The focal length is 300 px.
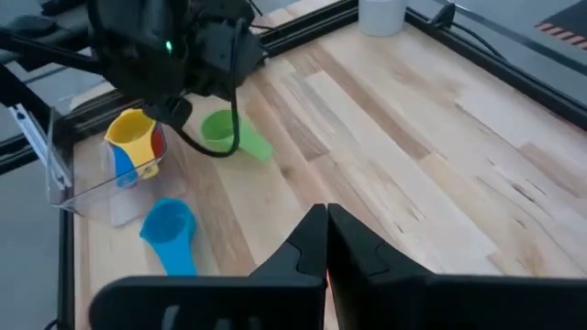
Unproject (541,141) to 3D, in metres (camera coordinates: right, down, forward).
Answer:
(0.347, -0.036, 0.416)

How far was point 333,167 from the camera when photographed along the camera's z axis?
1.467ft

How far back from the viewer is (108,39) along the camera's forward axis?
22.0 cm

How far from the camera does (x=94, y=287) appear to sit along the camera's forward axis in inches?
15.47

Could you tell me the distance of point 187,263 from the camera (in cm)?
36.2

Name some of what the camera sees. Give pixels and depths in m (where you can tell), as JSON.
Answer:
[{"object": "green cup", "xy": [225, 130], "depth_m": 0.502}, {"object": "clear basket", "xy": [87, 187]}]

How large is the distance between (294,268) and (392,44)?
0.635 meters

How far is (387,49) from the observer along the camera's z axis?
0.592 meters

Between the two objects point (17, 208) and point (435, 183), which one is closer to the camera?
point (435, 183)

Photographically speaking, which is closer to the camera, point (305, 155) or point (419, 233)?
point (419, 233)

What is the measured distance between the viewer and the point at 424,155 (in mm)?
435

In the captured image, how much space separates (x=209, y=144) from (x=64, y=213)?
262 mm

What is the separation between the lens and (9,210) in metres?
0.499

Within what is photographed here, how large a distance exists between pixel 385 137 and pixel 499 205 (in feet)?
0.582

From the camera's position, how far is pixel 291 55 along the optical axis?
63.3 cm

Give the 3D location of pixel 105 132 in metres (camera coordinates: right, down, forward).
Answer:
(-0.384, -0.069, 0.582)

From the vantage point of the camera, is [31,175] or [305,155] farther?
[31,175]

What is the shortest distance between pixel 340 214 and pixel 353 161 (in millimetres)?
360
